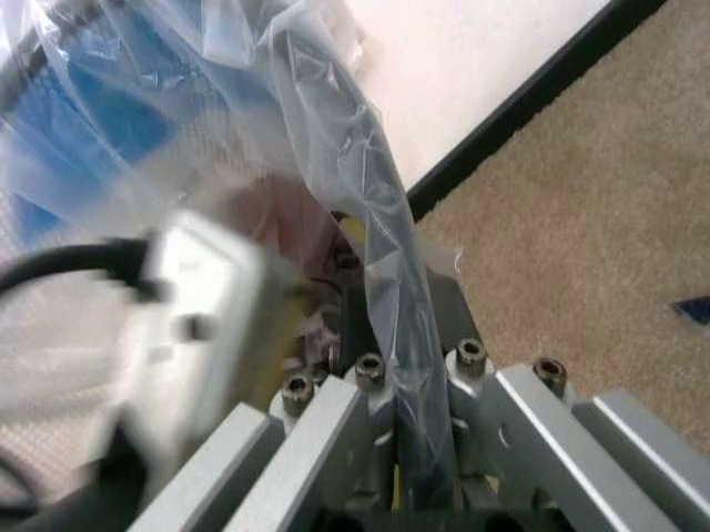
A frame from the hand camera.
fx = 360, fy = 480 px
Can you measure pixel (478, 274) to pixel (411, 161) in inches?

6 in

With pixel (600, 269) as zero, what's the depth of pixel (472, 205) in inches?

5 in

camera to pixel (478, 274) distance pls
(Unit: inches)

19 in

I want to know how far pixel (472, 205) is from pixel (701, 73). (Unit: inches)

11 in

